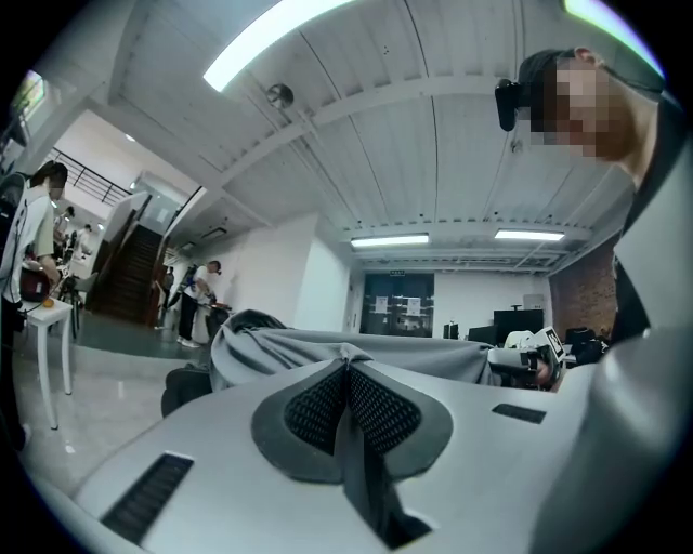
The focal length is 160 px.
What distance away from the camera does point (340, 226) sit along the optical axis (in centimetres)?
302.5

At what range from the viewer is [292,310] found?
2.165 meters

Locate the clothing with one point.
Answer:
(357, 350)

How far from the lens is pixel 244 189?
2172mm

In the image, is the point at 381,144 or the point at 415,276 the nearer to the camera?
the point at 381,144

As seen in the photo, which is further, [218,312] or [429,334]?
[429,334]

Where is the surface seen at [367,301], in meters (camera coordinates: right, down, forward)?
(0.626, 0.606, 4.569)

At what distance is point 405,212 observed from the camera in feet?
7.774

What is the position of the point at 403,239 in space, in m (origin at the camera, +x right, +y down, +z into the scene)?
(0.854, -0.596, 2.305)

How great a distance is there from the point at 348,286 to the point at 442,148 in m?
2.898

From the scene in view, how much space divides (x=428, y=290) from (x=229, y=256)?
5036 mm

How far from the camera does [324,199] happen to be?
233.7 centimetres

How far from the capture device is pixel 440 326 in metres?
3.612

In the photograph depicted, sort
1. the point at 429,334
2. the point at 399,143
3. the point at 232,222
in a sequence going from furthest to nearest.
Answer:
the point at 429,334
the point at 232,222
the point at 399,143

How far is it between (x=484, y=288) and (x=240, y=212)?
5769mm

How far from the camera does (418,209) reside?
7.360 feet

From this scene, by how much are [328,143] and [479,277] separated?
14.254ft

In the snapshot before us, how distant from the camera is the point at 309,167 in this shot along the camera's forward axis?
1770 millimetres
